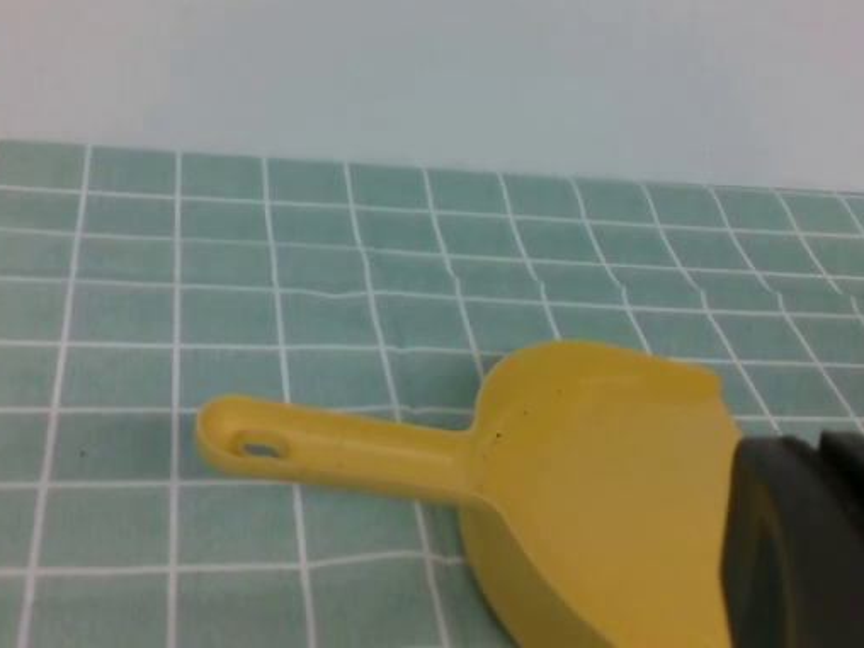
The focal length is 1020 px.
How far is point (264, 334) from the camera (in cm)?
51.8
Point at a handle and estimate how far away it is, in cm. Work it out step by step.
Pixel: (247, 436)
Edge pixels: (196, 428), (463, 469)
Apparent size = sqrt((463 - 196)**2 + (469 - 428)**2) = 270 px
Physical size ~ 10.5 cm
Depth = focal length * physical size / apparent size = 1020 * 10.5 / 270 = 39.7 cm
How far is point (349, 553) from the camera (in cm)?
42.2
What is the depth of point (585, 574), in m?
0.433
